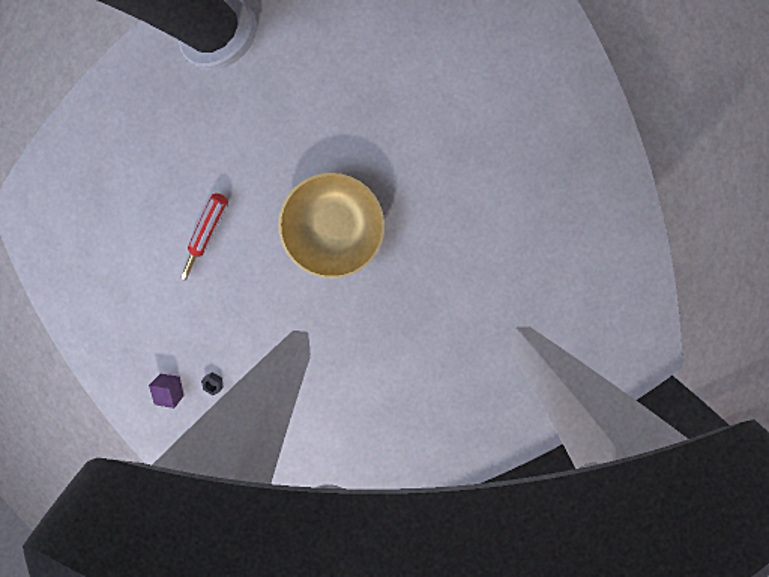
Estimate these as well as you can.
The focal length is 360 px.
TCP correction for the block = left: 29.7cm, then down: 20.0cm
the nut sideways correction = left: 24.4cm
estimated depth of the screwdriver = 35.9cm
